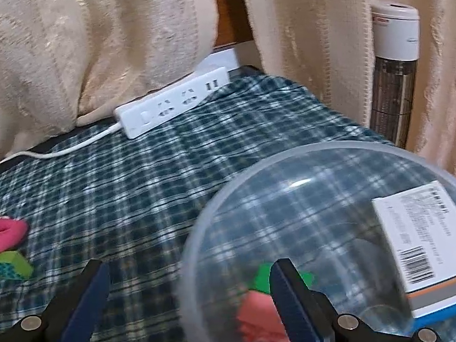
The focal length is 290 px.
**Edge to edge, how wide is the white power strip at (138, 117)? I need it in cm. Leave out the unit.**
4.7

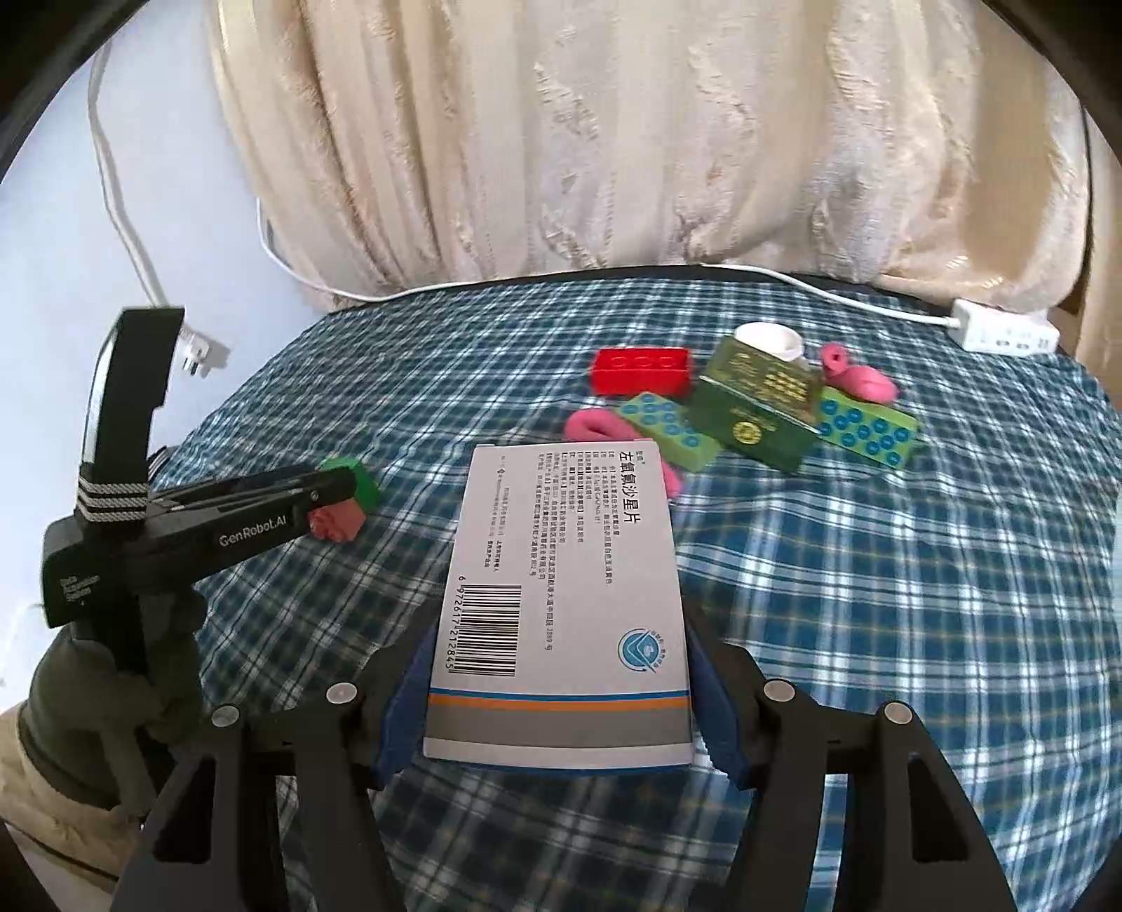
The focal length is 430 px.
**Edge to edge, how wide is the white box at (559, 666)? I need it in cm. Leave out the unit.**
6.2

